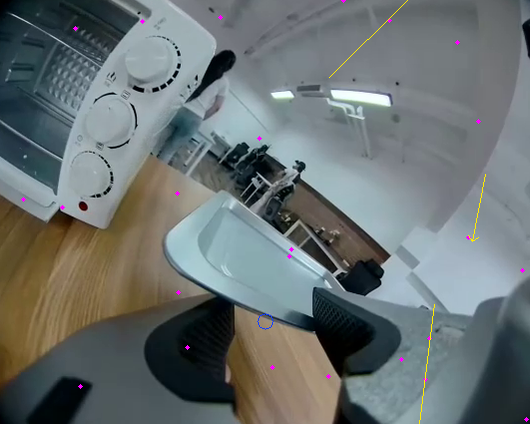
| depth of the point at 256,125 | 16.2 ft |
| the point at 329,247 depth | 8.0 ft |
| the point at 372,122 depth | 7.9 ft |
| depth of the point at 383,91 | 5.5 ft |
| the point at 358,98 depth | 5.9 ft |
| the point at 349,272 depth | 6.7 ft |
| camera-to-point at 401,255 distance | 6.0 ft |
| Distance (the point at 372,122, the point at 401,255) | 8.6 ft |
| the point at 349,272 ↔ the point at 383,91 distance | 9.9 ft |
